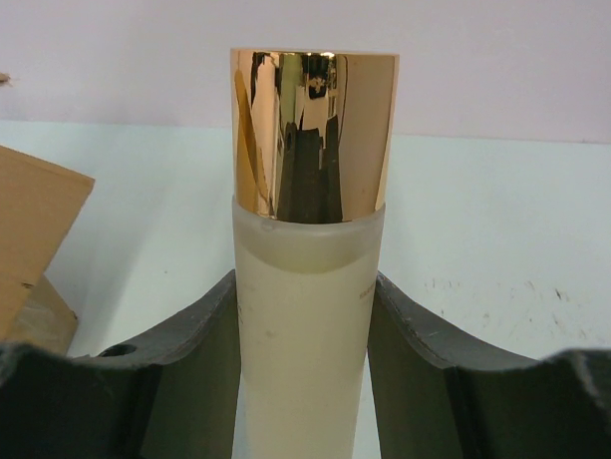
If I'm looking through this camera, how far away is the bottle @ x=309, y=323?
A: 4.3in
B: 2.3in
A: 4.3in
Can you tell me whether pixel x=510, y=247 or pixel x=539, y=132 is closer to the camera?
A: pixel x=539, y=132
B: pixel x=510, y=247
B: pixel x=510, y=247
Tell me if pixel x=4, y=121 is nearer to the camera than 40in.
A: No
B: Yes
B: Yes
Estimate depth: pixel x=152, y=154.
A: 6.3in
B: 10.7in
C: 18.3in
C: 18.3in
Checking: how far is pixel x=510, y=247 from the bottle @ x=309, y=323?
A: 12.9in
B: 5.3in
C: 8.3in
A: 12.9in
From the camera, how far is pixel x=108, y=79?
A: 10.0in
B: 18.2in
B: 18.2in
